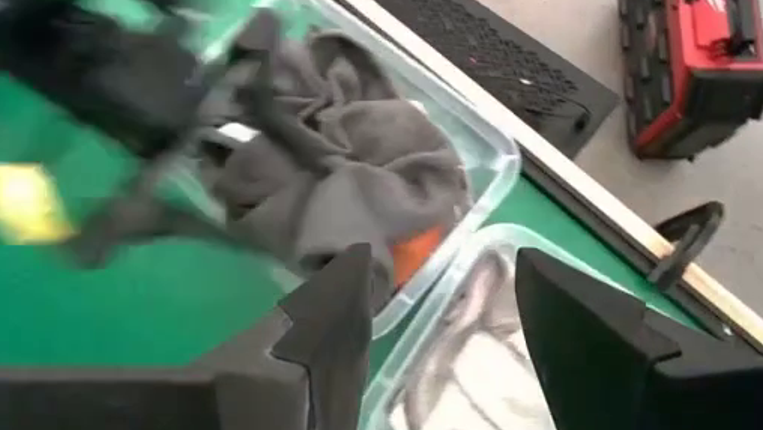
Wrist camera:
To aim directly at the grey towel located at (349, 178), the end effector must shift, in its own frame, down.
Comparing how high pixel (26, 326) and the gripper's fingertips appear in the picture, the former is lower.
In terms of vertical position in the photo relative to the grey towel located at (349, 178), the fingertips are further down.
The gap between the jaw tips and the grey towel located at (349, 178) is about 0.203 m.
